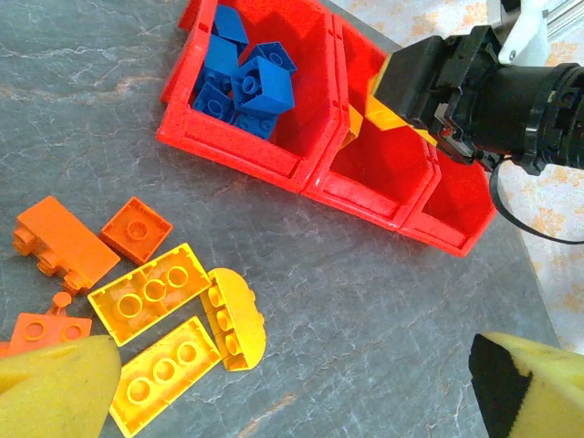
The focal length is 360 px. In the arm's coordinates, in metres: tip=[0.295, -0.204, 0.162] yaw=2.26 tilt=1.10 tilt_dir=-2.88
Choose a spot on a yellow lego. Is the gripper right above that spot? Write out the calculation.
Yellow lego: at (134, 301)
Going straight down, the gripper lands at: (134, 383)
Gap right in the image ~ -0.010 m
Gap up in the image ~ 0.041 m
Image right, in the arm's axes = (cos(yaw), sin(yaw)) = (cos(2.26), sin(2.26)) = (-0.636, 0.772)
Image up, in the arm's axes = (-sin(yaw), cos(yaw)) = (-0.772, -0.636)
Move = gap right * image right + gap up * image up = -0.010 * (-0.636, 0.772) + 0.041 * (-0.772, -0.636) = (-0.025, -0.034) m
Target = tip + move = (0.295, -0.204) + (-0.025, -0.034) = (0.270, -0.238) m
Length of the move = sqrt((-0.025)**2 + (-0.034)**2) = 0.042 m
Lined up (within 0.02 m)? 0.042 >= 0.02, so no
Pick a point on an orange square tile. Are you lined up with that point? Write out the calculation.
Orange square tile: at (137, 230)
Going straight down, the gripper lands at: (134, 383)
Gap right in the image ~ -0.014 m
Gap up in the image ~ 0.088 m
Image right, in the arm's axes = (cos(yaw), sin(yaw)) = (cos(2.26), sin(2.26)) = (-0.636, 0.772)
Image up, in the arm's axes = (-sin(yaw), cos(yaw)) = (-0.772, -0.636)
Move = gap right * image right + gap up * image up = -0.014 * (-0.636, 0.772) + 0.088 * (-0.772, -0.636) = (-0.059, -0.067) m
Target = tip + move = (0.295, -0.204) + (-0.059, -0.067) = (0.236, -0.271) m
Length of the move = sqrt((-0.059)**2 + (-0.067)**2) = 0.089 m
Lined up (within 0.02 m)? 0.089 >= 0.02, so no
